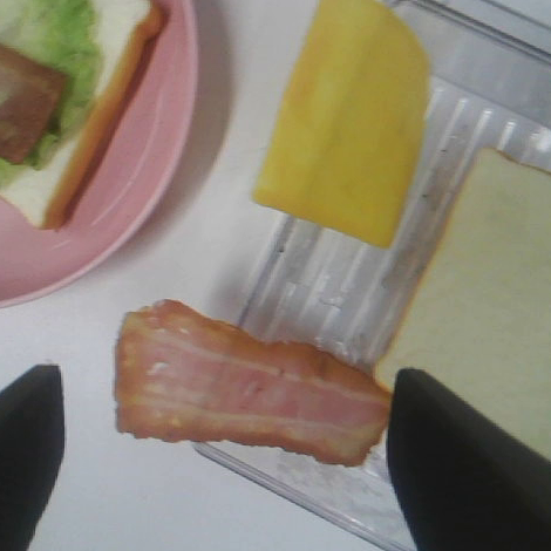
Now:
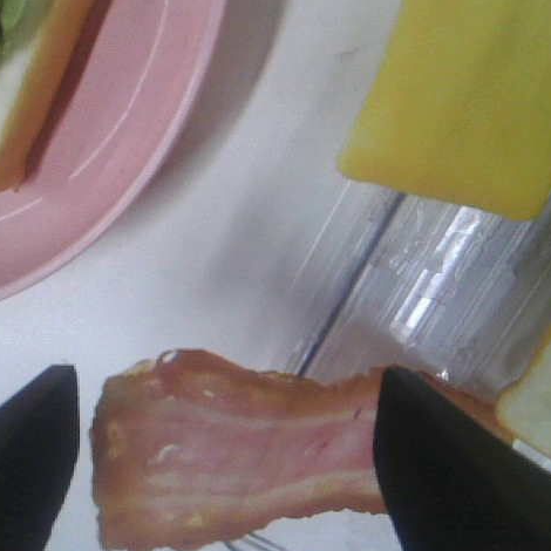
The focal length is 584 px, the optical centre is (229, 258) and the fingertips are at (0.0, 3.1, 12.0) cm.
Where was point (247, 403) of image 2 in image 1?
[207, 340]
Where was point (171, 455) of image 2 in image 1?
[161, 370]
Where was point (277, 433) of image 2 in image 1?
[225, 365]
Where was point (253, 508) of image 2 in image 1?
[212, 422]
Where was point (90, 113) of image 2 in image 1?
[108, 182]
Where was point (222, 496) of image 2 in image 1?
[192, 406]
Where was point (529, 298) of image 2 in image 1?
[396, 304]
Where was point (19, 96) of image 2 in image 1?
[67, 167]
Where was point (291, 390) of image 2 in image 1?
[233, 336]
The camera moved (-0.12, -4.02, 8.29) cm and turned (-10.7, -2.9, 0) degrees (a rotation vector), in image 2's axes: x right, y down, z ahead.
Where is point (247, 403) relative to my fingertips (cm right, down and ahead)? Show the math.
In image 1: (207, 340)
Lens distortion: small
Without the rotation = (207, 340) rotated by (10.7, 2.9, 0) degrees = (237, 230)
Parallax in y = 230 - 403 = -173 px
Pixels from centre = 230 - 258 = -28 px
Depth = (focal length × move down - pixels from centre × move ahead) / parallax = (584 × (-4.02) - (-28) × 8.29) / (-173) = (-2347.68 - (-232.12)) / (-173) = -2115.56 / (-173) = 12.2 cm
Right of the camera = (x - centre x) × depth / focal length = (247 - 229) × 12.2 / 584 = 0.4 cm
Down from the camera = (y - centre y) × depth / focal length = (403 - 258) × 12.2 / 584 = 3.0 cm
Offset = (right, down, depth) - fingertips = (0.4, 3.0, 12.2) - (0.0, 3.1, 12.0) = (0.4, -0.1, 0.2) cm
Would the fingertips close on that exact spot? yes
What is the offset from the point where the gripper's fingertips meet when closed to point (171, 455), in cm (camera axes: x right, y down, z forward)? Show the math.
In image 1: (161, 370)
Lens distortion: small
Without the rotation = (161, 370) rotated by (10.7, 2.9, 0) degrees = (192, 259)
Parallax in y = 259 - 455 = -196 px
Pixels from centre = 259 - 258 = 1 px
Depth = (focal length × move down - pixels from centre × move ahead) / parallax = (584 × (-4.02) - 1 × 8.29) / (-196) = (-2347.68 - 8.29) / (-196) = -2355.97 / (-196) = 12.0 cm
Right of the camera = (x - centre x) × depth / focal length = (171 - 229) × 12.0 / 584 = -1.2 cm
Down from the camera = (y - centre y) × depth / focal length = (455 - 258) × 12.0 / 584 = 4.0 cm
Offset = (right, down, depth) - fingertips = (-1.2, 4.0, 12.0) - (0.0, 3.1, 12.0) = (-1.2, 0.9, 0.0) cm
Would the fingertips close on that exact spot? yes
